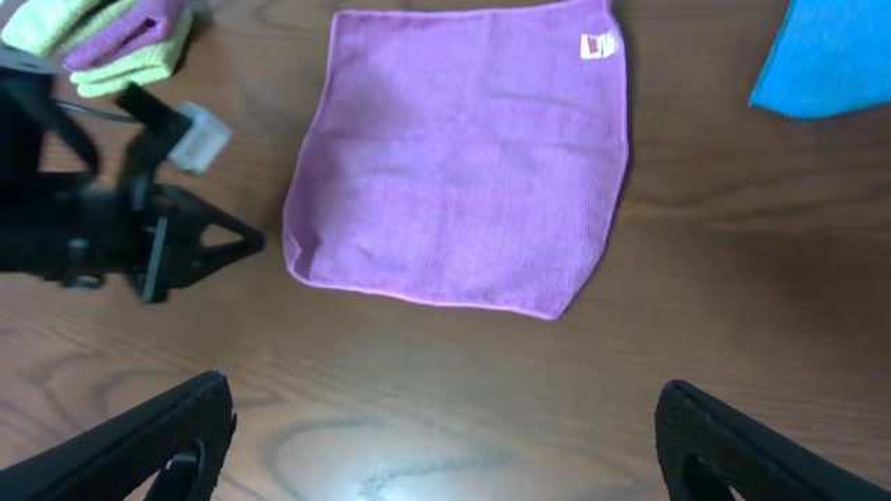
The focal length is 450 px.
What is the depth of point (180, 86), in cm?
56.0
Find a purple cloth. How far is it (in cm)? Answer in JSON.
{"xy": [141, 28], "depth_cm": 53.5}
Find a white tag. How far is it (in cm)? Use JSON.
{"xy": [599, 43], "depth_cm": 38.7}
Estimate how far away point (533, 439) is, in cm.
31.0
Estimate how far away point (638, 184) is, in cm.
34.5
